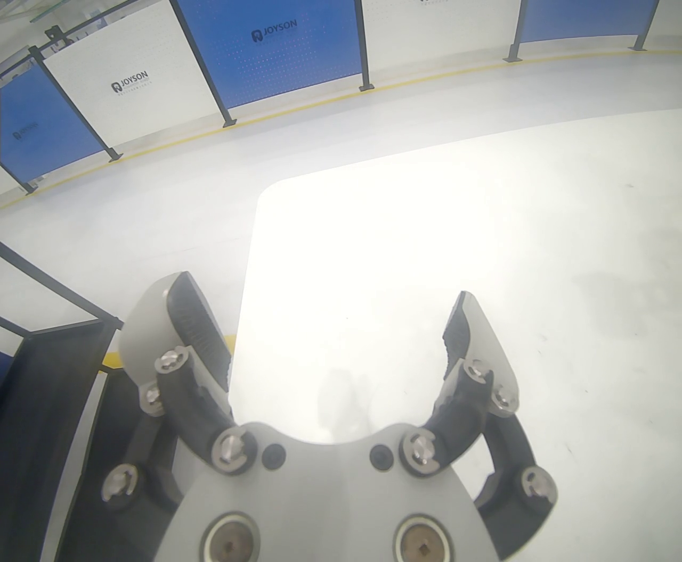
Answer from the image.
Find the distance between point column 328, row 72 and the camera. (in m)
2.39 meters
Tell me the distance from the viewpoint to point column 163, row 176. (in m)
2.35 meters
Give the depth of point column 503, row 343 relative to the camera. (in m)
0.23 meters
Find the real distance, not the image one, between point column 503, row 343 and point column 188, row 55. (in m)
3.23 meters
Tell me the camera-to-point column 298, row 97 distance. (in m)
2.57 meters
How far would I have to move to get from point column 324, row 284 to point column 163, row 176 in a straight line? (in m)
2.76 meters
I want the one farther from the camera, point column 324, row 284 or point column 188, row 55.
Point column 188, row 55
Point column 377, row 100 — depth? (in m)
2.31 meters
